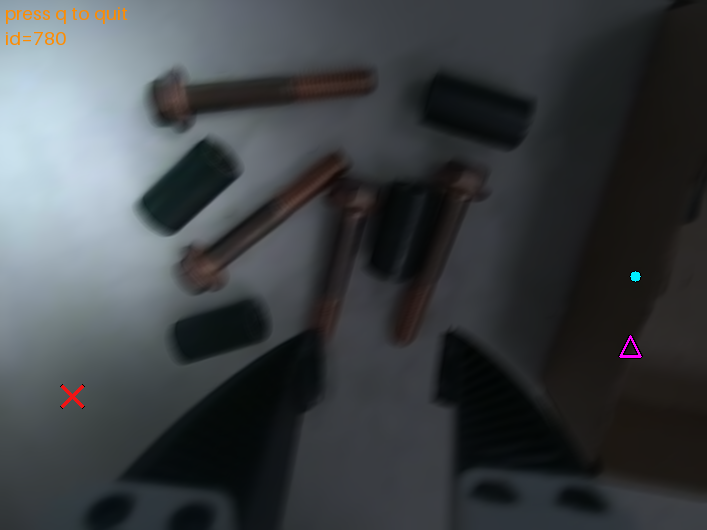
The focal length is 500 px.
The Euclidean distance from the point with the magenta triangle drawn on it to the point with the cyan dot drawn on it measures 2.2 cm.
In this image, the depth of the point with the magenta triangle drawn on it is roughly 15.3 cm.
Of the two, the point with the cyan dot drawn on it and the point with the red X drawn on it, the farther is the point with the red X drawn on it.
